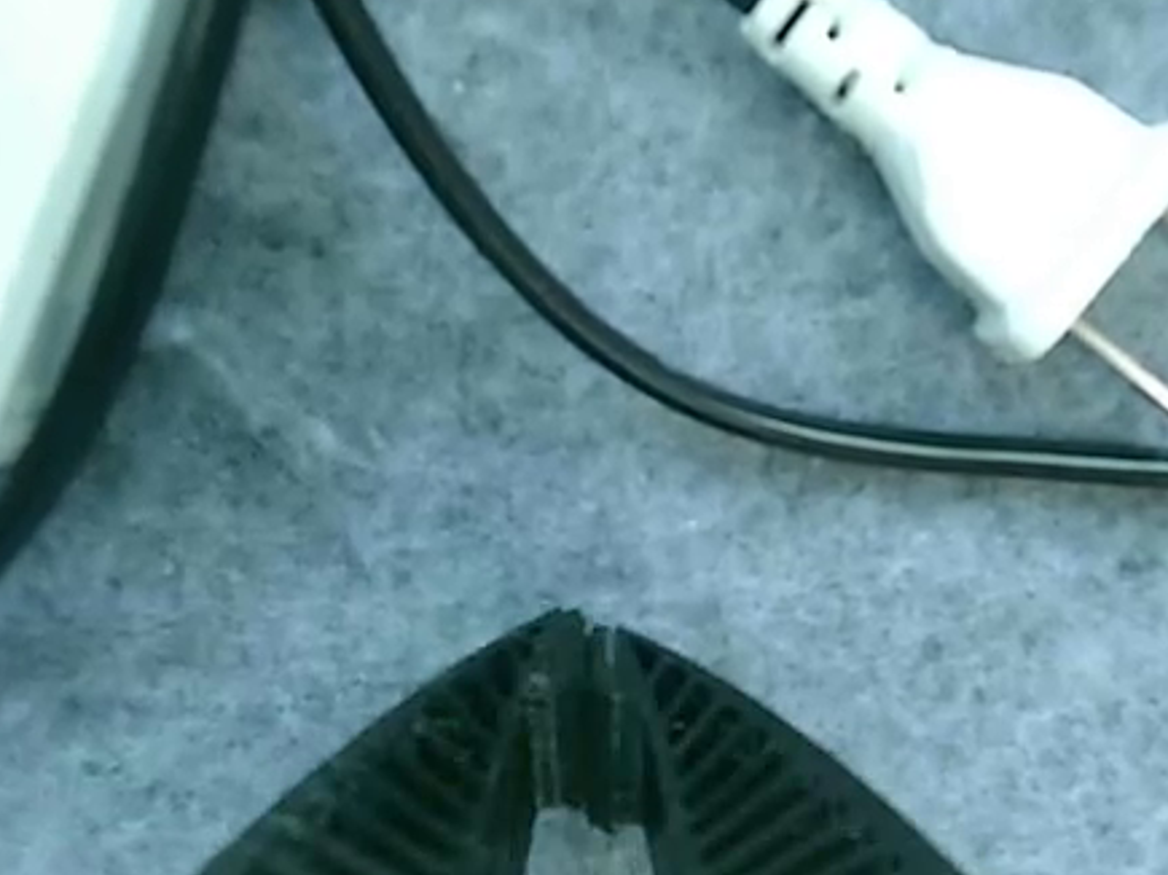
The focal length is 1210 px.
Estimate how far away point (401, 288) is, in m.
0.129
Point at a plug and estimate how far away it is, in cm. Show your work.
Position in the image: (1029, 183)
Edges: (956, 286), (1054, 74)
Apparent span = √((1054 − 956)² + (286 − 74)²) = 234 px
True span ≈ 2.2 cm
Distance from the camera = focal length × true span / apparent span = 1210 × 2.2 / 234 = 11.4 cm
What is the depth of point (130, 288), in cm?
10.3
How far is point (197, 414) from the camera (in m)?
0.130
